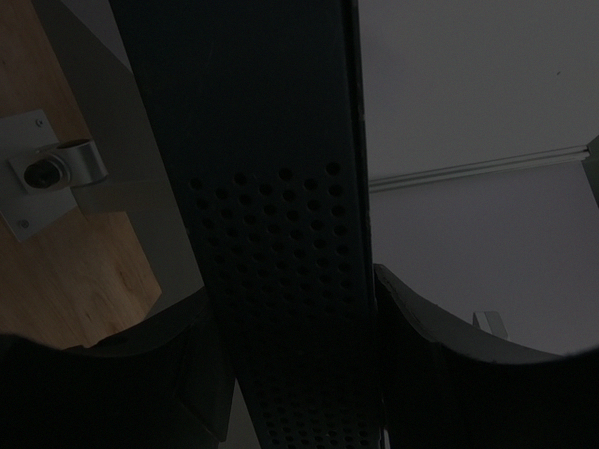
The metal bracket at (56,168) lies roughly 27.7 cm from the fingertips.
